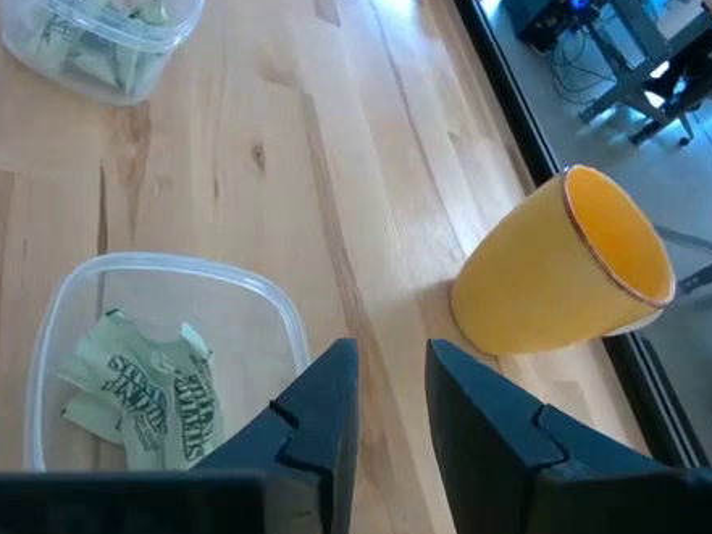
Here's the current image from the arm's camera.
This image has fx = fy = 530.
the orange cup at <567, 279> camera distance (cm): 25.5
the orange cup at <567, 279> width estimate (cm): 7.9
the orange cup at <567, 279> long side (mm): 120
